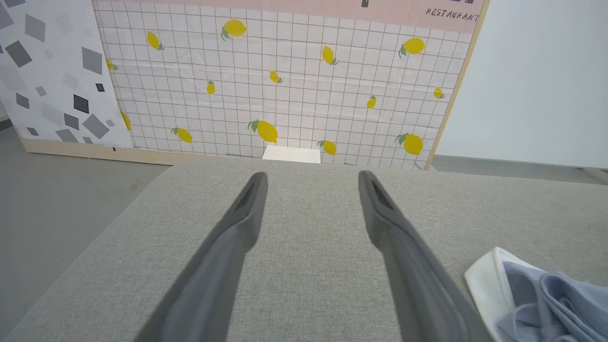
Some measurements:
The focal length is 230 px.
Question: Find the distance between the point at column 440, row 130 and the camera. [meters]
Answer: 0.877 meters

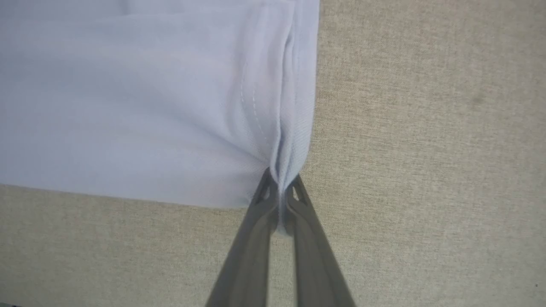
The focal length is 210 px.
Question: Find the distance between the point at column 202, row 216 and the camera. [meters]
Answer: 0.143 meters

